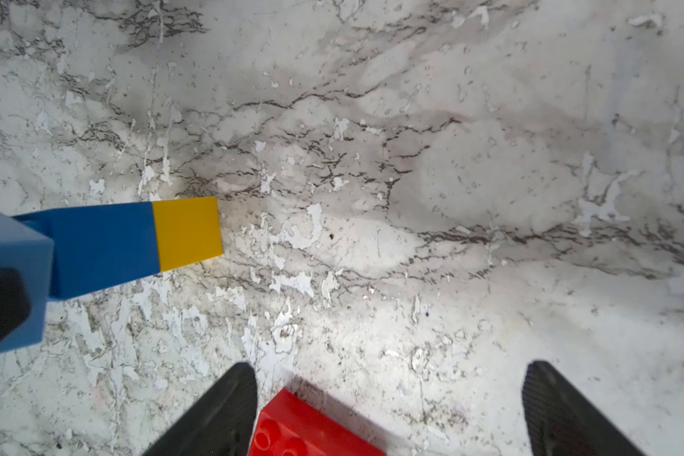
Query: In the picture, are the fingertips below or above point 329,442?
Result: Above.
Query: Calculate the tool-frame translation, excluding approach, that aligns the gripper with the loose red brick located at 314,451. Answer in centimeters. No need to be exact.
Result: 3 centimeters to the left and 9 centimeters down.
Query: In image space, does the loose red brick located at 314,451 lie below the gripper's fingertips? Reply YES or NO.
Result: YES.
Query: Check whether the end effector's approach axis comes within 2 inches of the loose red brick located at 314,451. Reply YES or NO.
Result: NO.
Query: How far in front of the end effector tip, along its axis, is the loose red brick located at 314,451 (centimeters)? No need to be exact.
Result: 3 centimeters.
